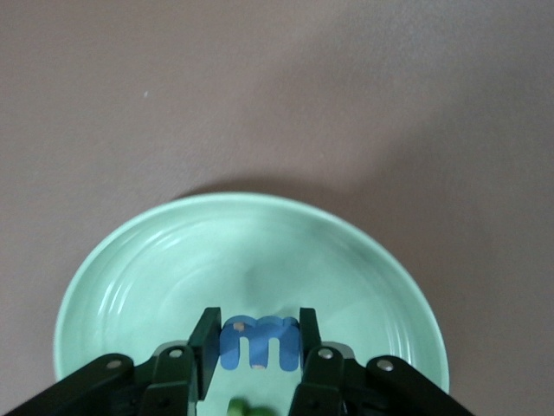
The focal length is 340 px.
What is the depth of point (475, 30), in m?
0.150
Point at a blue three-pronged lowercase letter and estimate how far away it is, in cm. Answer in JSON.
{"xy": [260, 341], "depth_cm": 15.0}
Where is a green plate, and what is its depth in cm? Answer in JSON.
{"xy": [173, 250], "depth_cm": 17.8}
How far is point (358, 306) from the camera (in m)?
0.176
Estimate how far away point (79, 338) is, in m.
0.181
